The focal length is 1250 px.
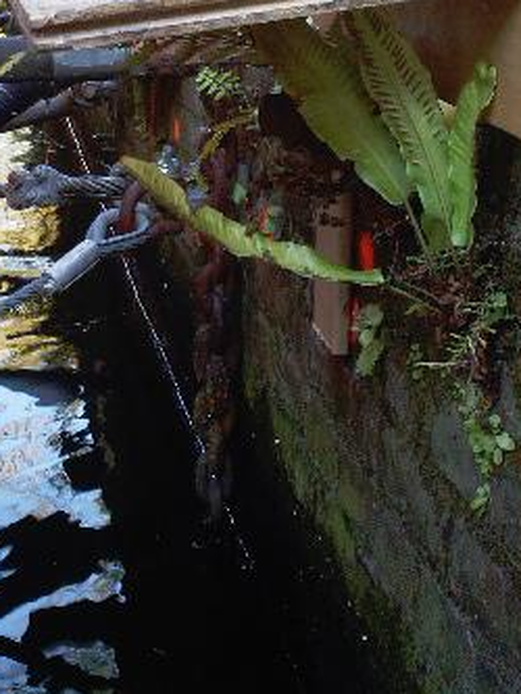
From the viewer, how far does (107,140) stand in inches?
432

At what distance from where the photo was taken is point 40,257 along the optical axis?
870 cm

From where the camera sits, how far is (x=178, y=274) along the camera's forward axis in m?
7.15

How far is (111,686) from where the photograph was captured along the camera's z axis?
4440 millimetres

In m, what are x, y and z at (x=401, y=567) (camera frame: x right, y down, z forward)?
(0.37, 0.57, 3.33)

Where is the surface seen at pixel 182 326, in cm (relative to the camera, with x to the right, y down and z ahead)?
(-43, -12, 689)

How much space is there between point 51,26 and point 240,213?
2424mm

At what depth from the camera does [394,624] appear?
3.39 m

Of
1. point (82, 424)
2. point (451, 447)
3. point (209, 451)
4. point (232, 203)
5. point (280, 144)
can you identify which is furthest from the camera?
point (82, 424)

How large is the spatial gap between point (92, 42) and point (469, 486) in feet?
4.30

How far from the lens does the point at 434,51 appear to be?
278cm

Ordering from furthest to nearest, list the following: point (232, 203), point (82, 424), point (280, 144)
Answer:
point (82, 424)
point (232, 203)
point (280, 144)

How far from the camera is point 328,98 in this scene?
2826mm

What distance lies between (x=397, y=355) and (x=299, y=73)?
82cm

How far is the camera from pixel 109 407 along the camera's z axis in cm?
665

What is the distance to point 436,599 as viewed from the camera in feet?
9.96

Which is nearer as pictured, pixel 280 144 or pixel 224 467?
pixel 280 144

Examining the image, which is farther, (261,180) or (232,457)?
(232,457)

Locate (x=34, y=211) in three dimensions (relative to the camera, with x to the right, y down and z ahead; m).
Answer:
(-1.80, -1.08, 9.87)

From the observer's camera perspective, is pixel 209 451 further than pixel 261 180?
Yes

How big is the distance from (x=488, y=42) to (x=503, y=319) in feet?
1.85

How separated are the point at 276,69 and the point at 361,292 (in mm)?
829

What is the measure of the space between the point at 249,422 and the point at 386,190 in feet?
8.88
